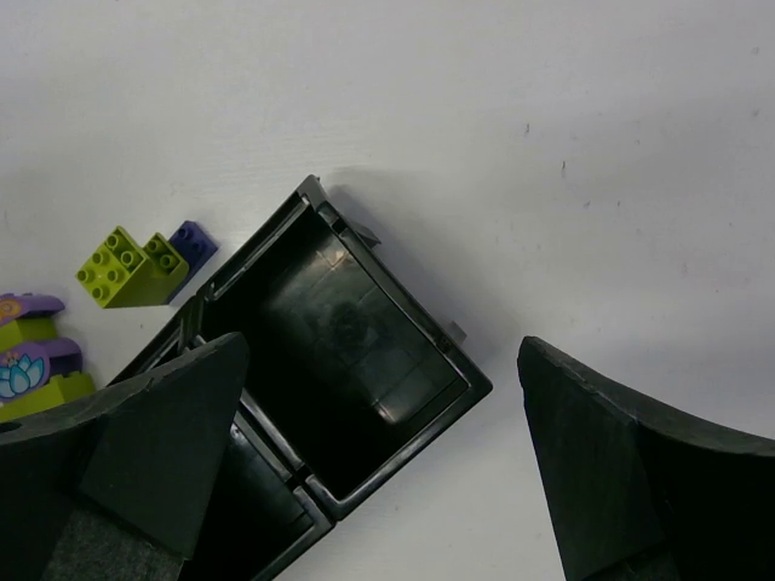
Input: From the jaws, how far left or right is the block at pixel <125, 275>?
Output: For the block at pixel <125, 275>: 6.8 inches left.
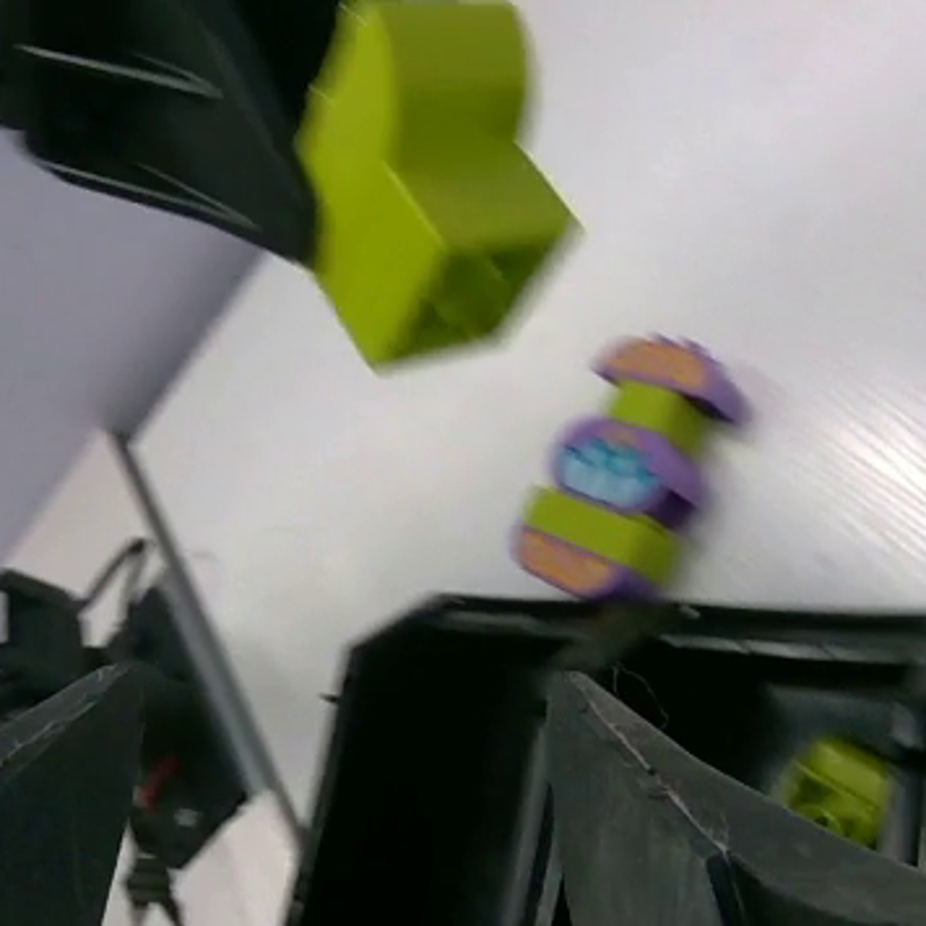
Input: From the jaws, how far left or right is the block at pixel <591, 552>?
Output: For the block at pixel <591, 552>: 3.7 inches right.
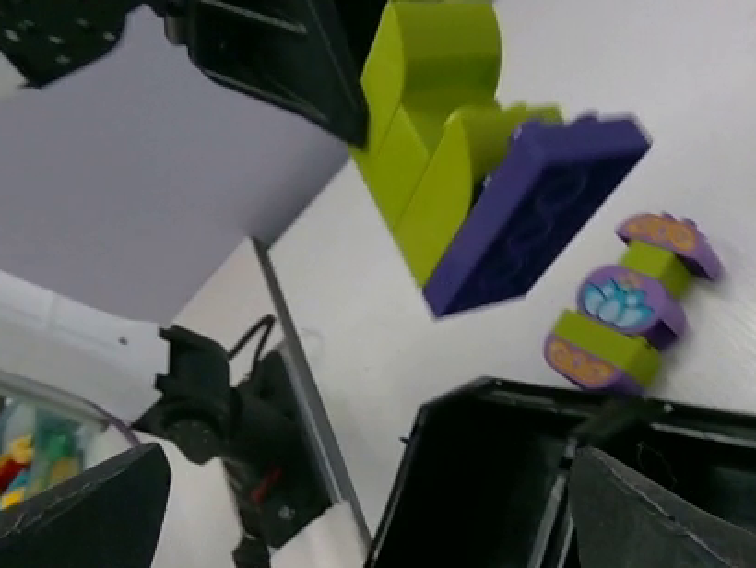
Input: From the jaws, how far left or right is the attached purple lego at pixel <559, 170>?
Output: For the attached purple lego at pixel <559, 170>: 1.6 inches right.
